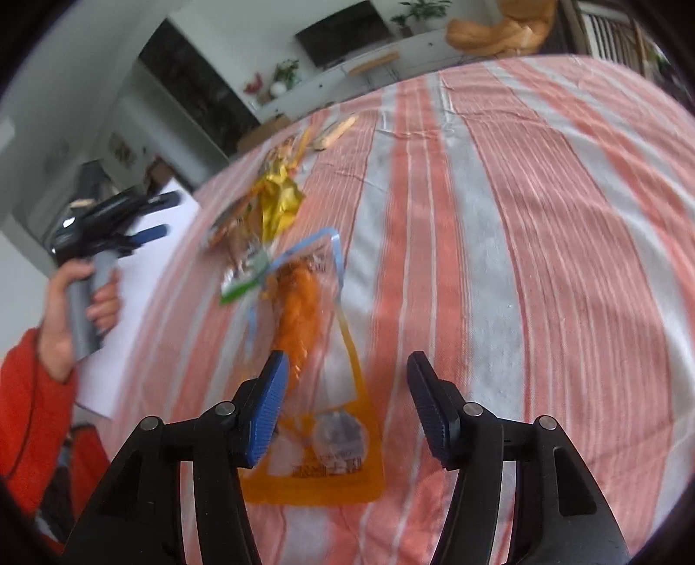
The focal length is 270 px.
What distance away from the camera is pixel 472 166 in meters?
0.17

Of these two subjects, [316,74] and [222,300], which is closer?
[222,300]

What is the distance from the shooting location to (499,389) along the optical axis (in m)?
0.10

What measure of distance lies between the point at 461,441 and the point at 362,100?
1.643ft

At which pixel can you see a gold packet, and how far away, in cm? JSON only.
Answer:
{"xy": [278, 200], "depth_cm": 24.4}

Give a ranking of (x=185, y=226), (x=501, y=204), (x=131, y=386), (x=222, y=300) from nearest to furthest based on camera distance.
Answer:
(x=501, y=204), (x=222, y=300), (x=131, y=386), (x=185, y=226)

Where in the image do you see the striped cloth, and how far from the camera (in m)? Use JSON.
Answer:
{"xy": [542, 217], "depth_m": 0.123}

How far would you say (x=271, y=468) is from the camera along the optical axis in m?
0.12

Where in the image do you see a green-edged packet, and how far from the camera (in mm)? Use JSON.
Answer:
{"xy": [241, 278], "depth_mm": 243}

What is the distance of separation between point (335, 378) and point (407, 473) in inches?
2.52

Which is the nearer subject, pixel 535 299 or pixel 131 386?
pixel 535 299

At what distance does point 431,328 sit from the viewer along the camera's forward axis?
12.8 centimetres

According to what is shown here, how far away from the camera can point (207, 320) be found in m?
0.24

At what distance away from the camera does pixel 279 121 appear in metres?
2.37

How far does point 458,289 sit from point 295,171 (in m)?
0.28

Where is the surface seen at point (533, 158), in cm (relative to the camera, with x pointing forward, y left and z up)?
(14.7, -14.2, 9.6)

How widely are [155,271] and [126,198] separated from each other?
256mm

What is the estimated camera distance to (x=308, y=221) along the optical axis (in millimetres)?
242

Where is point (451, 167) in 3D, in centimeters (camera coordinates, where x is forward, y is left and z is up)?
(18.5, -8.4, 9.4)

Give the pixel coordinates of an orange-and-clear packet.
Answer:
[311,370]

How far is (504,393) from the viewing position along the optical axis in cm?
9.3
